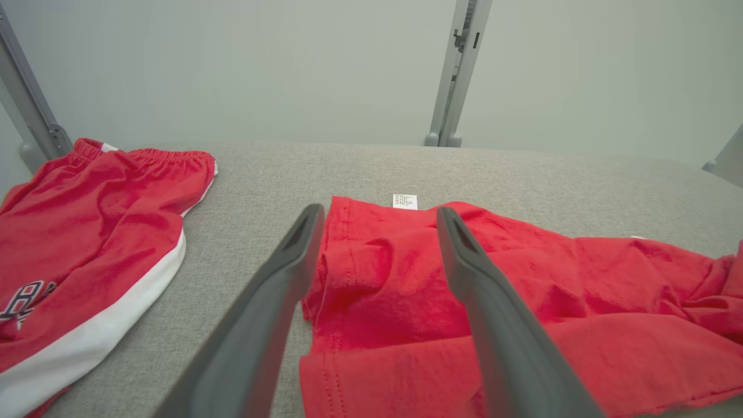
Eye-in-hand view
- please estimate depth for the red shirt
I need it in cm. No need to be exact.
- 16 centimeters.
